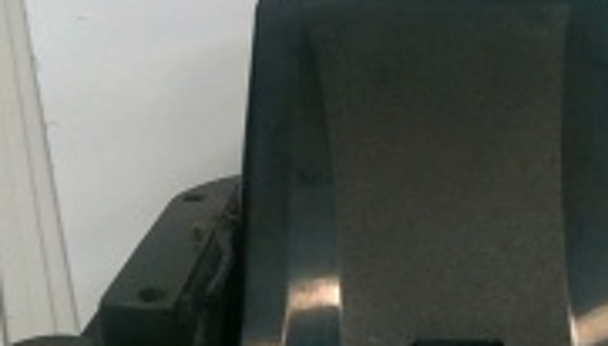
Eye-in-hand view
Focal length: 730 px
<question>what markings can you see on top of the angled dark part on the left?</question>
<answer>small round holes</answer>
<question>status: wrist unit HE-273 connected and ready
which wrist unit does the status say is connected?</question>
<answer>HE-273</answer>
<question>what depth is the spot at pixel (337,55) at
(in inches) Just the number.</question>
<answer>3.9</answer>
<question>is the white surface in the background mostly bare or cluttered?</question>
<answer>mostly bare</answer>
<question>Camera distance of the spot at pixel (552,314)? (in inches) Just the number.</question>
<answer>3.1</answer>
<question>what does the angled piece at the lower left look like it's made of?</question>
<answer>it looks like dark plastic or painted metal.</answer>
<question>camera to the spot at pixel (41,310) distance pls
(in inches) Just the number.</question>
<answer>4.7</answer>
